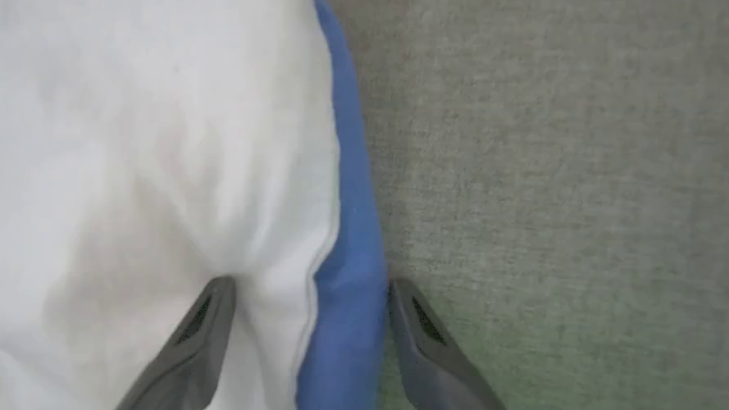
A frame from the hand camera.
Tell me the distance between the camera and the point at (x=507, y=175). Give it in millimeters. 106 millimeters
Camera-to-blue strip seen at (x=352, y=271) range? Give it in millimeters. 97 millimeters
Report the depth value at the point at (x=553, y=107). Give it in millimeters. 107 millimeters
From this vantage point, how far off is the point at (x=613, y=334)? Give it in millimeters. 95 millimeters
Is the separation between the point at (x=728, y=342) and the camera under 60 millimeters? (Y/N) N
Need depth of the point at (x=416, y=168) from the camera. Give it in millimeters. 110 millimeters
